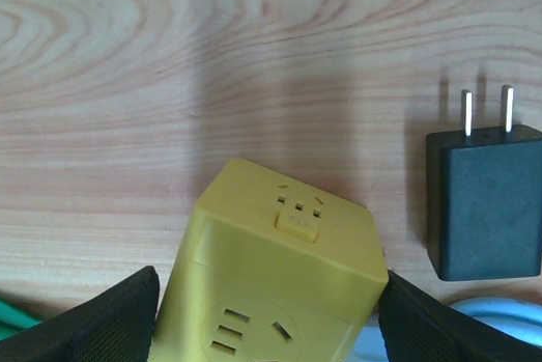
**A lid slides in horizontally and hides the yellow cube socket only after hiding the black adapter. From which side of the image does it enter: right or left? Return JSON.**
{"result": "right"}

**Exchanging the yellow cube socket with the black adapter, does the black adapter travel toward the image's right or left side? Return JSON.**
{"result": "left"}

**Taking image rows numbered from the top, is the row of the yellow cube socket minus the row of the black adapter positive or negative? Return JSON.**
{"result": "positive"}

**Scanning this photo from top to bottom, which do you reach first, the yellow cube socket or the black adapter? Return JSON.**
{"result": "the black adapter"}

